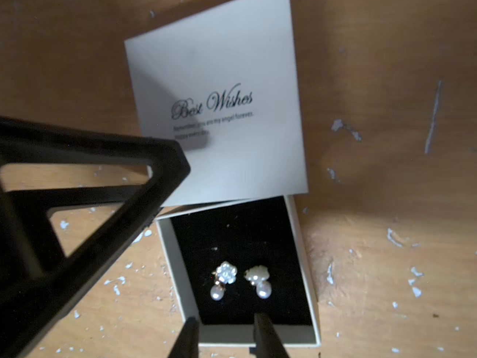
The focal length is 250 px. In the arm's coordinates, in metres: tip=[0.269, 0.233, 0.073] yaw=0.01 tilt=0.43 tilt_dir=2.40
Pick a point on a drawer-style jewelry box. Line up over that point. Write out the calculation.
Drawer-style jewelry box: pixel (238, 239)
Where the gripper would land: (246, 271)
Offset right in the picture ≈ -0.006 m
Offset up in the picture ≈ 0.016 m
Picture right, in the arm's axes = (cos(yaw), sin(yaw)) = (cos(0.01), sin(0.01)) = (1.000, 0.010)
Picture up, in the arm's axes = (-sin(yaw), cos(yaw)) = (-0.010, 1.000)
Move = offset right × picture right + offset up × picture up = -0.006 × (1.000, 0.010) + 0.016 × (-0.010, 1.000) = (-0.006, 0.016) m
New position = tip + move = (0.269, 0.233) + (-0.006, 0.016) = (0.263, 0.249) m
Length of the move = √((-0.006)² + 0.016²) = 0.017 m
Lined up to begin with (within 0.02 m)? 0.017 < 0.02, so yes
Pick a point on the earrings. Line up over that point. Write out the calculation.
Earrings: pixel (224, 272)
Where the gripper would land: (246, 271)
Offset right in the picture ≈ -0.013 m
Offset up in the picture ≈ -0.004 m
Picture right, in the arm's axes = (cos(yaw), sin(yaw)) = (cos(0.01), sin(0.01)) = (1.000, 0.010)
Picture up, in the arm's axes = (-sin(yaw), cos(yaw)) = (-0.010, 1.000)
Move = offset right × picture right + offset up × picture up = -0.013 × (1.000, 0.010) + (-0.004) × (-0.010, 1.000) = (-0.013, -0.004) m
New position = tip + move = (0.269, 0.233) + (-0.013, -0.004) = (0.256, 0.229) m
Length of the move = √((-0.013)² + (-0.004)²) = 0.014 m
Lined up to begin with (within 0.02 m)? 0.014 < 0.02, so yes
